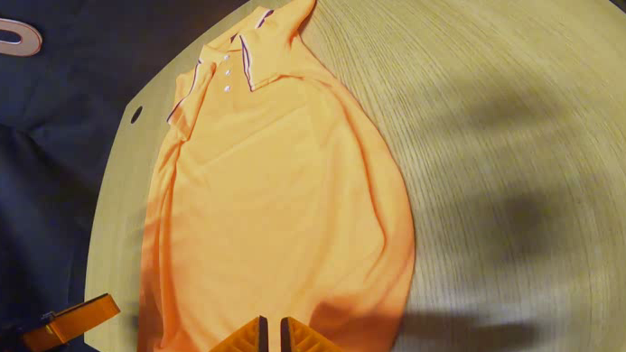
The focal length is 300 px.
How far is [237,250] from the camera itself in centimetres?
22.4

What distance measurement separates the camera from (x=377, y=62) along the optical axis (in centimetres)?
23.5

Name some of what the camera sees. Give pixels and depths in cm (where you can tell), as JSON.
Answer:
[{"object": "shirt", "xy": [270, 214], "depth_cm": 22.3}, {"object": "table", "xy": [542, 141]}]

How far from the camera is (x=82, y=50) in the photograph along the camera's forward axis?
0.50 meters

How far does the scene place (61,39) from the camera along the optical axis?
17.03 inches

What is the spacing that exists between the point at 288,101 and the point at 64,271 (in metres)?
1.09

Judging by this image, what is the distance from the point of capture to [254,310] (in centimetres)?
19.1

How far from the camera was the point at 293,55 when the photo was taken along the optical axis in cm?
29.1

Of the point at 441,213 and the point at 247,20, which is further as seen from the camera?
the point at 247,20

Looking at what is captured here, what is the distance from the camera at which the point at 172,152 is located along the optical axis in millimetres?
340

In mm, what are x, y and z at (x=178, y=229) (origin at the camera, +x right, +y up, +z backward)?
(-141, -63, -278)

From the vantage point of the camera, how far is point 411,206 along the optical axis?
0.17 m

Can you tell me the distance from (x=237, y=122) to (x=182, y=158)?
0.09 metres

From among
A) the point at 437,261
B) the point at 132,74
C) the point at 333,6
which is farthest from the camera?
the point at 132,74

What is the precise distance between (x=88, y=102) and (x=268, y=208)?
83.4 centimetres

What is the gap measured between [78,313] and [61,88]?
2.546 ft

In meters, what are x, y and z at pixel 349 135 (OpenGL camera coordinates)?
(0.027, 0.033, -0.209)

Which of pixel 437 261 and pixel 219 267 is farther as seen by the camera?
pixel 219 267
